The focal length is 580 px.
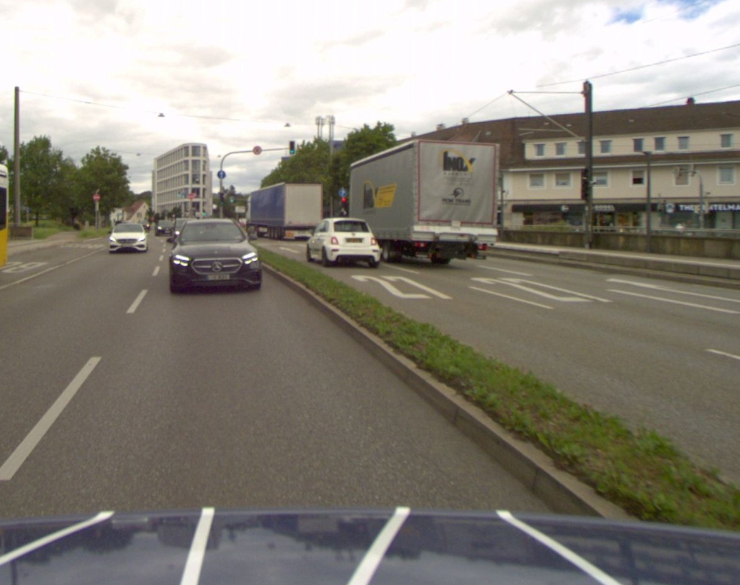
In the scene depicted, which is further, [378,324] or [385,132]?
[385,132]

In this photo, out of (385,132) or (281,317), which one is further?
(385,132)

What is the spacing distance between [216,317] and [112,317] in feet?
5.86

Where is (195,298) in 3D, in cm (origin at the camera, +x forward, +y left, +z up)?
(1124, 354, -17)

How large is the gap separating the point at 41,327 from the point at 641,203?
58567 mm

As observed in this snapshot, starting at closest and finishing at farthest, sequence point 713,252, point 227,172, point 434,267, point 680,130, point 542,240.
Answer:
point 434,267 < point 713,252 < point 542,240 < point 227,172 < point 680,130

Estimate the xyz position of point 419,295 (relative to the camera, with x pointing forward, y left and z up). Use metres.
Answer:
(12.78, -0.85, -0.01)

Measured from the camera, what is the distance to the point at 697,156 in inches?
2254

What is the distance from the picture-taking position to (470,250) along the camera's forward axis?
1754 cm

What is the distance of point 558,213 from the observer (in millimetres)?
62318

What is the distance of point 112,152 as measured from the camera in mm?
55283

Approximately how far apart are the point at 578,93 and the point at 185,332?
82.4ft

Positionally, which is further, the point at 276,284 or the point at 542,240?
the point at 542,240

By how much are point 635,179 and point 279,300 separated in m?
54.9

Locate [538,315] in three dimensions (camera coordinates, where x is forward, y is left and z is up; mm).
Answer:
(10923, -2598, -324)

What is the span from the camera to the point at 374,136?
195 ft

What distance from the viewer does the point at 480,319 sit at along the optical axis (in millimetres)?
10125

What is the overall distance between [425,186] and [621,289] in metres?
5.09

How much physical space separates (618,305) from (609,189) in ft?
165

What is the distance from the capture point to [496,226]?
17.3m

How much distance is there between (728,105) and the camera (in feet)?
201

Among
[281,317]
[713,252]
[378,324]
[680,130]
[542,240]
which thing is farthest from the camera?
[680,130]

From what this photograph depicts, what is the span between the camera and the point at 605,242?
95.5ft
